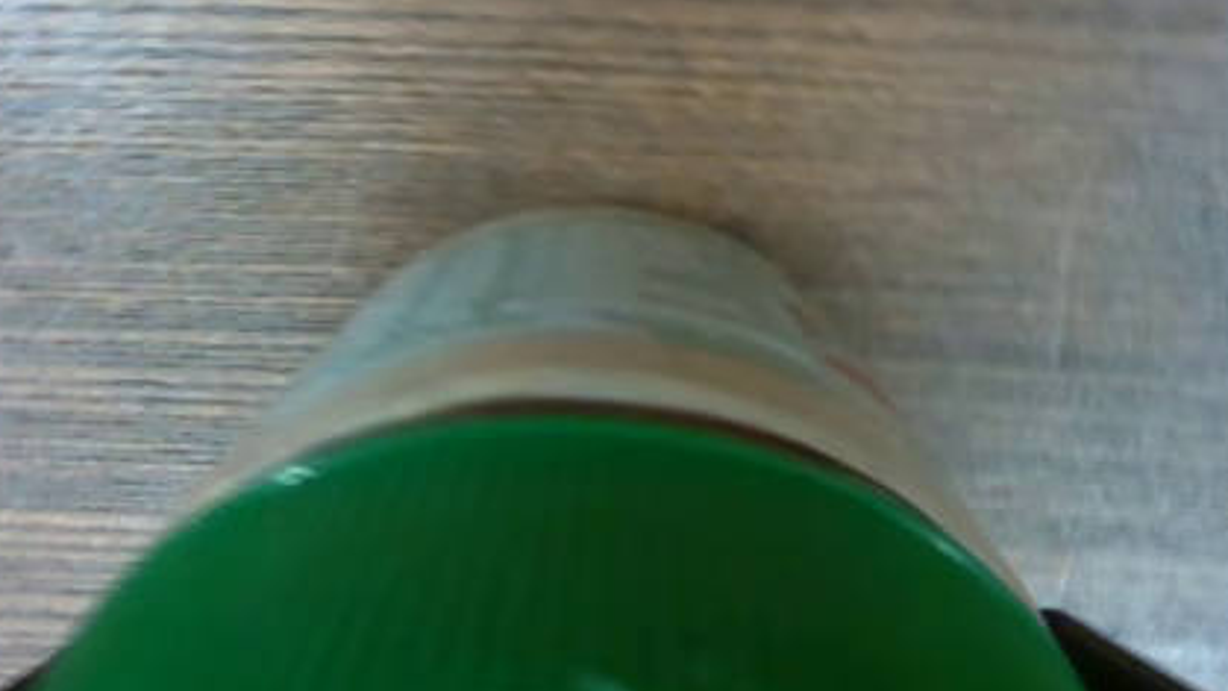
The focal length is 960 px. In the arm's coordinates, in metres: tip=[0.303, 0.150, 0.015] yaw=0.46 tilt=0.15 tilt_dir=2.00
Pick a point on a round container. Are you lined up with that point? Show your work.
Round container: at (577, 592)
Going straight down, the gripper lands at: (603, 524)
Gap right in the picture ≈ -0.001 m
Gap up in the picture ≈ 0.028 m, after correcting for the viewing angle (in raw pixels, the point is below the landing spot)
Picture right, in the arm's axes = (cos(yaw), sin(yaw)) = (cos(0.46), sin(0.46)) = (0.896, 0.444)
Picture up, in the arm's axes = (-sin(yaw), cos(yaw)) = (-0.444, 0.896)
Move = gap right × picture right + gap up × picture up = -0.001 × (0.896, 0.444) + 0.028 × (-0.444, 0.896) = (-0.013, 0.025) m
Target = tip + move = (0.303, 0.150) + (-0.013, 0.025) = (0.290, 0.175) m
Length of the move = √((-0.013)² + 0.025²) = 0.028 m
Lined up (within 0.02 m)? 0.028 ≥ 0.02, so no
